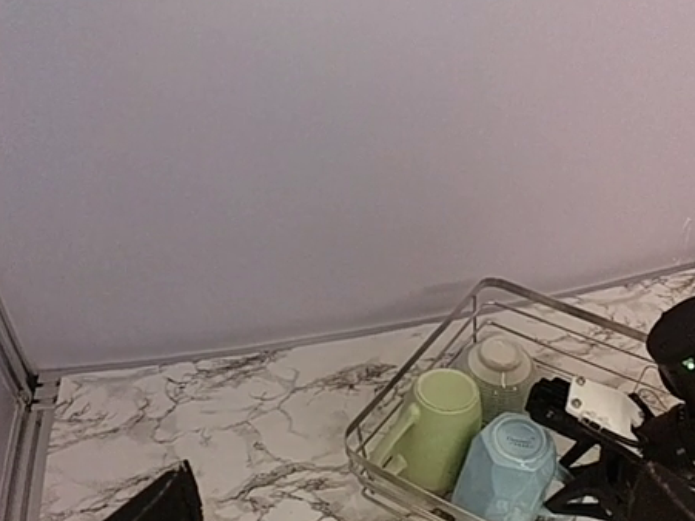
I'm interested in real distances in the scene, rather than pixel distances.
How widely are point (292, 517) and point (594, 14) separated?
671mm

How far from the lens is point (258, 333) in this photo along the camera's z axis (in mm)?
686

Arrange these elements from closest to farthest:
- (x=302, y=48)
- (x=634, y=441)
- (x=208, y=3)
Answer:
(x=634, y=441)
(x=208, y=3)
(x=302, y=48)

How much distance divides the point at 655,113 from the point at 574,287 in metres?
0.311

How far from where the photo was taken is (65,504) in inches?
17.92

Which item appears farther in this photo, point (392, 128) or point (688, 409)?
point (392, 128)

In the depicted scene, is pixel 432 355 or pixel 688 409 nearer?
pixel 688 409

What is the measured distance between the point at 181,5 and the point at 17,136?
224mm

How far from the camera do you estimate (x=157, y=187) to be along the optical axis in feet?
1.791

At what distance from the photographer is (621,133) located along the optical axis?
0.657 metres

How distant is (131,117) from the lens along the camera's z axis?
19.62 inches

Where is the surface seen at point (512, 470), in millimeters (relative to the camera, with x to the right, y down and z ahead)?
(123, 163, 364)

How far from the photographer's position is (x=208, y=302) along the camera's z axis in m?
0.641

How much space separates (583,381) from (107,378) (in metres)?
0.548

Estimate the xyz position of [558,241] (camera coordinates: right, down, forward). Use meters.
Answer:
(0.315, -0.027, 0.733)

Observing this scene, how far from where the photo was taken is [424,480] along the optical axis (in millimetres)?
459

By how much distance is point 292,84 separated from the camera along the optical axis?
0.522 meters

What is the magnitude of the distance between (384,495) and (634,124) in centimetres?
59.9

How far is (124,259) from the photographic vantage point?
0.580m

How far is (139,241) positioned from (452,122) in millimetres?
391

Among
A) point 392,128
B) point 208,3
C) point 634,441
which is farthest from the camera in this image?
point 392,128

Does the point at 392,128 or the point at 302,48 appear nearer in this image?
the point at 302,48

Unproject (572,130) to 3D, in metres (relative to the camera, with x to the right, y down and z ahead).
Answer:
(0.299, -0.174, 0.635)
